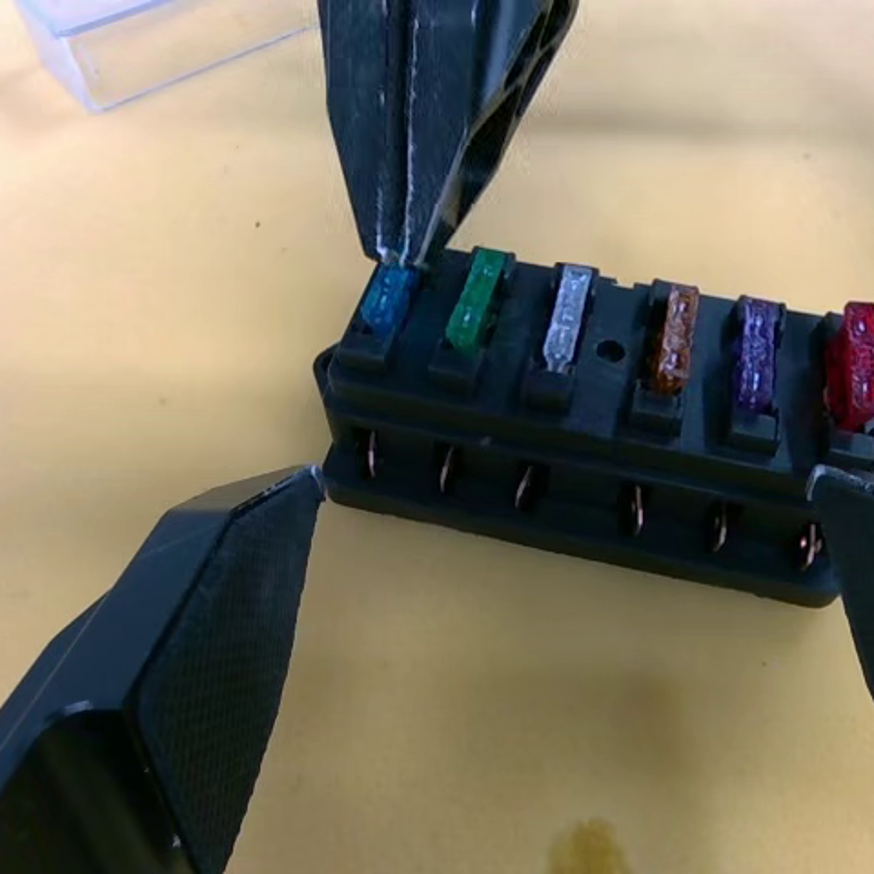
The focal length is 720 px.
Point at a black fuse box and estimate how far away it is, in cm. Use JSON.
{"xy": [579, 463], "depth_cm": 11.6}
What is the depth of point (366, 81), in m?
0.094
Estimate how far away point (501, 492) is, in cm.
12.7
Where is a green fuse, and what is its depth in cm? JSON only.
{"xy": [467, 328], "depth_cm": 11.6}
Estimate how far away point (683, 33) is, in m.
0.232
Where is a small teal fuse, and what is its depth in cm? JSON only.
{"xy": [394, 283], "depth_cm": 12.0}
